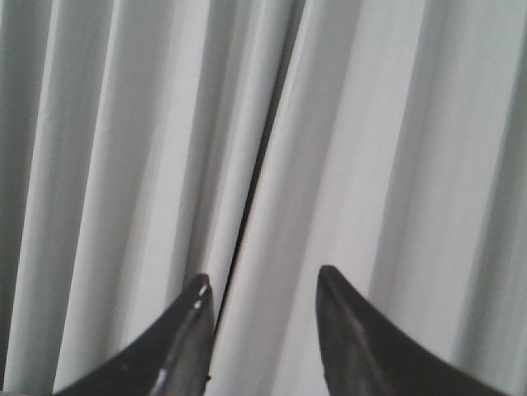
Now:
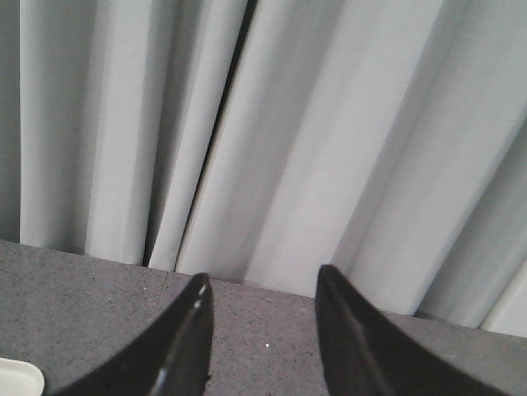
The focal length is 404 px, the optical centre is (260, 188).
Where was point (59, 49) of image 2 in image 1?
[110, 222]
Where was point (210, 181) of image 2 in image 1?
[228, 322]
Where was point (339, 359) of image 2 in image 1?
on the gripper
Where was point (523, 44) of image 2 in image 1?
[464, 187]
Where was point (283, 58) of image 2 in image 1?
[281, 213]
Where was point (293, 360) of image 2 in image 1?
out of view
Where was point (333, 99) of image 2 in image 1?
[325, 241]
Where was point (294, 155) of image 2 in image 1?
[300, 293]
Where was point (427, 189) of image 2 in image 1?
[423, 315]
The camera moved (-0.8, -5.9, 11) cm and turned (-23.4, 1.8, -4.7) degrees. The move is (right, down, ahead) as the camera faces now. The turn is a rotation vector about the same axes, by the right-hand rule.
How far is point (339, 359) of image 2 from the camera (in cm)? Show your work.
In image 1: it moves with the camera, so can't triangulate
Depth by eye ≈ 8.6 cm
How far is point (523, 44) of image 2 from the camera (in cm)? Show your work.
In image 1: (464, 187)
Lens distortion: small
Corrected for the turn = (464, 187) rotated by (23.4, -1.8, 4.7) degrees = (470, 32)
Shift in x = 470 - 523 = -53 px
Pixels from centre = 470 - 260 = 210 px
Depth = (focal length × move right - pixels from centre × move ahead) / shift = (404 × (-0.8) - 210 × 11) / (-53) = (-323.2 - 2310) / (-53) = -2633.2 / (-53) = 49.7 cm
